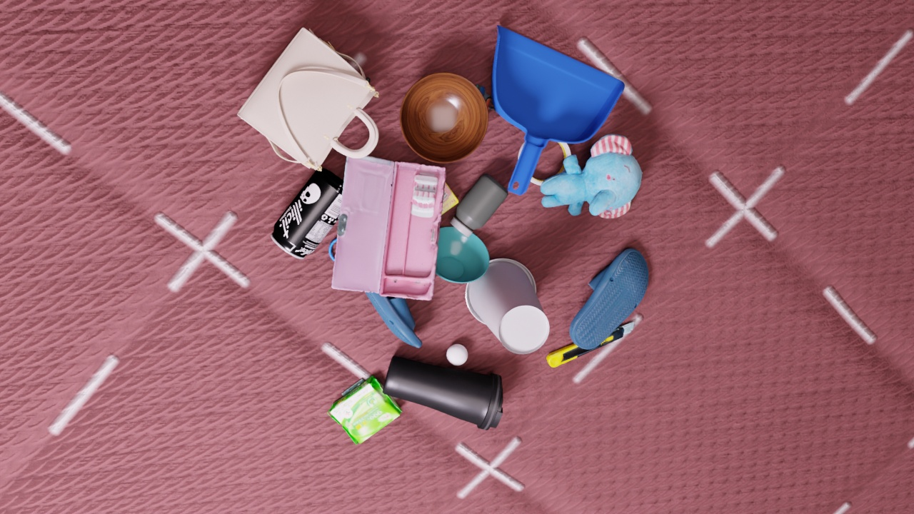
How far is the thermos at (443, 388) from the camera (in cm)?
122.6
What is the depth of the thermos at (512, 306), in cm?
112.9
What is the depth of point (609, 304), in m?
1.210
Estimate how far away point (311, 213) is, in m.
1.080
